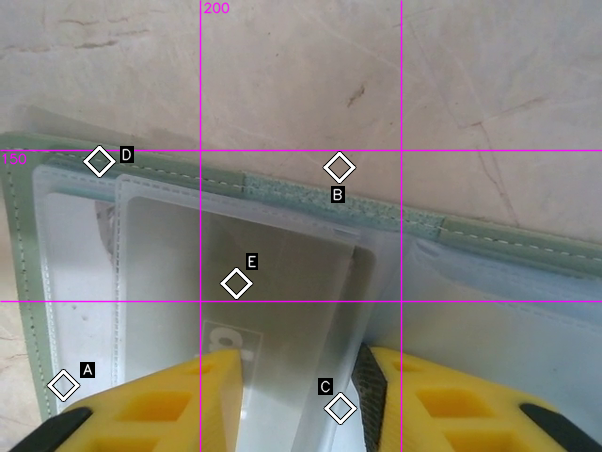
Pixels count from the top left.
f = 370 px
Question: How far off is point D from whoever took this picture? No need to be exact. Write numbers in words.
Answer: nine centimetres

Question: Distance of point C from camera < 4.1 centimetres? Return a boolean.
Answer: false

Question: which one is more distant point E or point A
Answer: point A

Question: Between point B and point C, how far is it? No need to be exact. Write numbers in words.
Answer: six centimetres

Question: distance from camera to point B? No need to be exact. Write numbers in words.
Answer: eight centimetres

